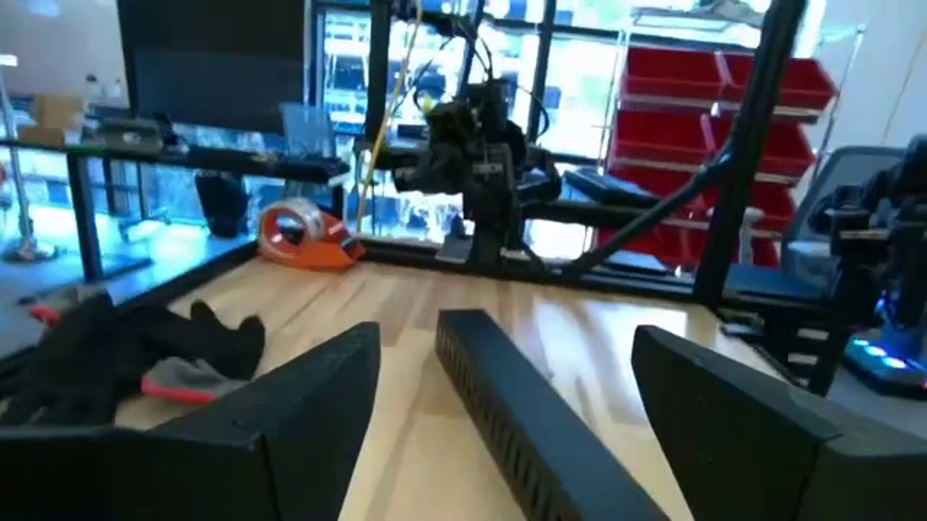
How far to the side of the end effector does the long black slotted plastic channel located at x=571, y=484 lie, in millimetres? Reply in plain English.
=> Measured left/right from the fingertips, the long black slotted plastic channel located at x=571, y=484 sits 49 mm right.
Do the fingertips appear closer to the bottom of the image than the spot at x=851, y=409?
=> No.
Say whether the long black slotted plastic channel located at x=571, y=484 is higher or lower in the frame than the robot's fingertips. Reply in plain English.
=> In the frame, the long black slotted plastic channel located at x=571, y=484 appears lower than the robot's fingertips.
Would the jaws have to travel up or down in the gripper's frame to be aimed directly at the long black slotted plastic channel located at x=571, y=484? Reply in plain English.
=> In the tool frame, the vertical direction toward the long black slotted plastic channel located at x=571, y=484 is down.
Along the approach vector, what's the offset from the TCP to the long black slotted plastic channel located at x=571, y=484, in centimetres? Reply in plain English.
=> Only counting the approach direction, the long black slotted plastic channel located at x=571, y=484 is forward of the fingertip plane by 11.4 cm.
